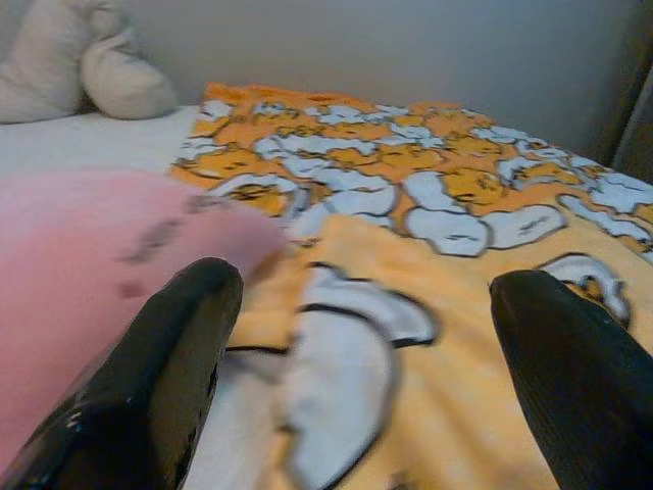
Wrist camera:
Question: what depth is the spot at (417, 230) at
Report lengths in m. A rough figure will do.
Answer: 0.51 meters.

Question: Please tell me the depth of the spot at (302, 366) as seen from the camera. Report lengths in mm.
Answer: 262 millimeters.

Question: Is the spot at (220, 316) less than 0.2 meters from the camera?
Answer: Yes.

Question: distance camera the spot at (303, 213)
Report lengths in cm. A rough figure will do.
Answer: 54 centimeters.

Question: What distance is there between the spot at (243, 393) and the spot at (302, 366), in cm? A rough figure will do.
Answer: 6 centimeters.

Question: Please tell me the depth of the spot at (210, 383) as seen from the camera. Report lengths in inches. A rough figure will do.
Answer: 3 inches.

